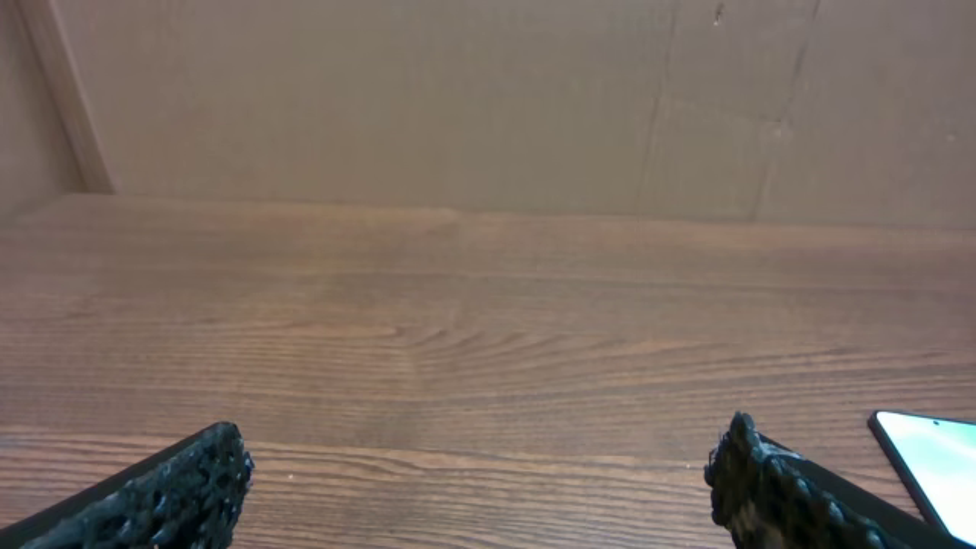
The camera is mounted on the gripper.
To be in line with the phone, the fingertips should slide 273 mm to the right.
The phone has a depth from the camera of 306 mm.
